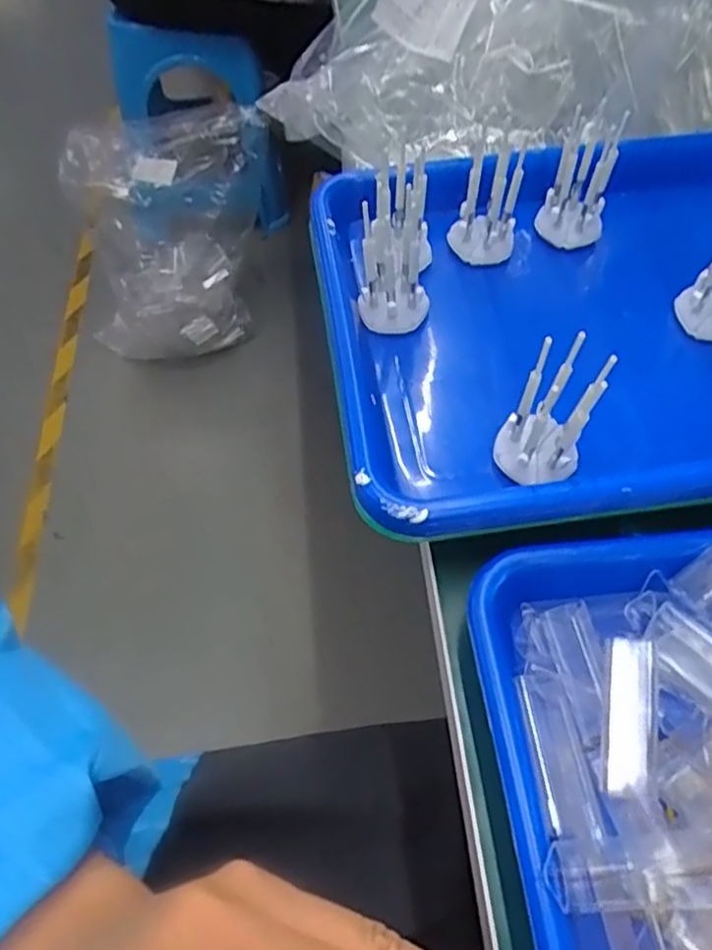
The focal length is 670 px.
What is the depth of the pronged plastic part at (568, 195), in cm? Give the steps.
Opposite edges: (593, 118), (562, 250)
Physical size ~ 8.0 cm
Size in pixels = sqrt((593 - 562)**2 + (250 - 118)**2) = 136 px
Distance from the camera = focal length * physical size / size in pixels = 670 * 8.0 / 136 = 39.4 cm
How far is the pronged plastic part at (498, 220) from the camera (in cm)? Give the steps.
Opposite edges: (505, 140), (487, 266)
Physical size ~ 7.5 cm
Size in pixels = sqrt((505 - 487)**2 + (266 - 140)**2) = 127 px
Distance from the camera = focal length * physical size / size in pixels = 670 * 7.5 / 127 = 39.6 cm
